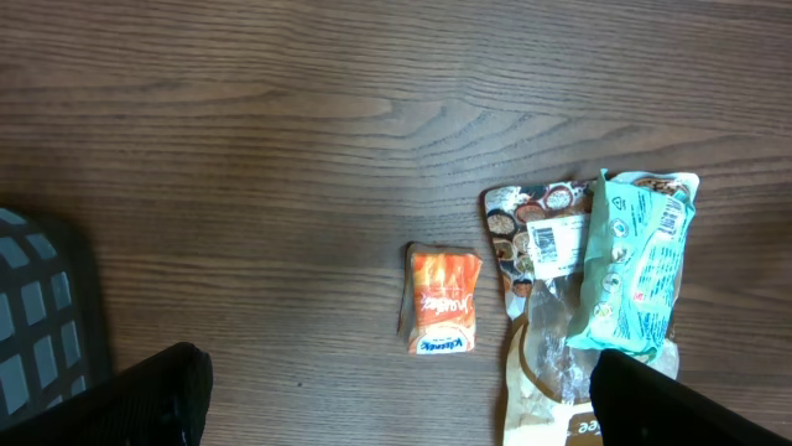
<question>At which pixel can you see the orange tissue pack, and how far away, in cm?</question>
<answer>(443, 299), 27.4 cm</answer>
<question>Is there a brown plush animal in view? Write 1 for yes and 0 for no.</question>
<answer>0</answer>
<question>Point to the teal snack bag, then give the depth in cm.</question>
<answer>(634, 268), 25.8 cm</answer>
